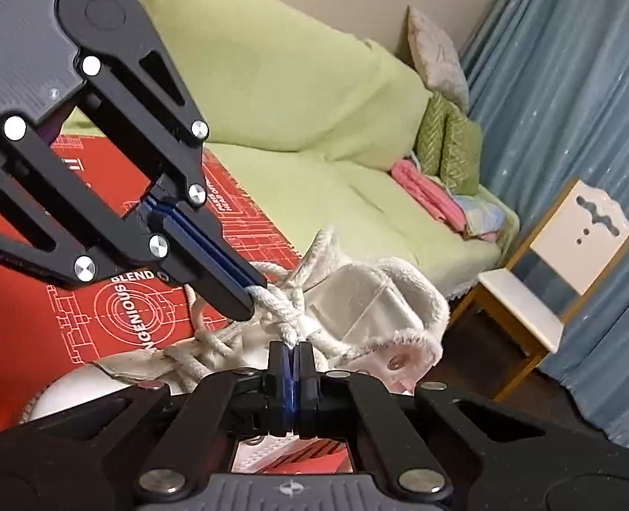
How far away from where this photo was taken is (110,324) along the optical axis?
265mm

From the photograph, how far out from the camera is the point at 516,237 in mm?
2134

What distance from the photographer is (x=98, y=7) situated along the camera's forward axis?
4.72 inches

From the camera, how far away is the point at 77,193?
11.6 centimetres

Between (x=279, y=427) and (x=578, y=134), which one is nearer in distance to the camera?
(x=279, y=427)

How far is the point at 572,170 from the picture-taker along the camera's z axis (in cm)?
197.8

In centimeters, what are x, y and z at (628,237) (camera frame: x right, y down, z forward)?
(132.6, -7.5, 150.2)

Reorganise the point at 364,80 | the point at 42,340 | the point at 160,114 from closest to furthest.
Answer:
the point at 160,114 → the point at 42,340 → the point at 364,80

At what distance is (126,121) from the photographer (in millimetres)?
131

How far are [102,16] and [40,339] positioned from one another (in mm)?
194

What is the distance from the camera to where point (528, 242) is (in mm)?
1764

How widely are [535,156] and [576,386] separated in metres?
1.28

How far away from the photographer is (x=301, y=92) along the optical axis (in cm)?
137.9

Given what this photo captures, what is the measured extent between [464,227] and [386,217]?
47.3 centimetres

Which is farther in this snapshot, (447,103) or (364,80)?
(447,103)

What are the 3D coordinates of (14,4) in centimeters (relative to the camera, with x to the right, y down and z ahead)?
(-9.4, -8.0, 9.8)

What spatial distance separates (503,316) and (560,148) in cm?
105.9
